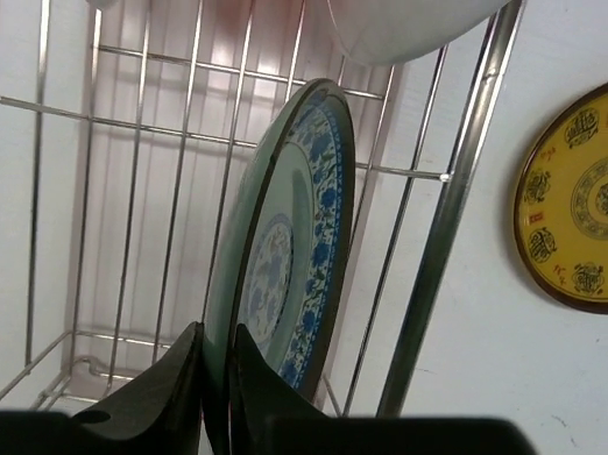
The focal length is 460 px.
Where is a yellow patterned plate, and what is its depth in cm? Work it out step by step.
Location: (570, 213)
Edges: (561, 113), (561, 301)
Size in pixels = 301 - 113 = 188 px
Physical size ≈ 12.3 cm
Distance from the camera = focal length × physical size / size in pixels = 460 × 12.3 / 188 = 30.1 cm
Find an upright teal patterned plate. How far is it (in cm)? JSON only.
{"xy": [290, 254], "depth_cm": 20.8}
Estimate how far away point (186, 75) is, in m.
0.283
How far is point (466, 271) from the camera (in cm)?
32.0
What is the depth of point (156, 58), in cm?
27.8
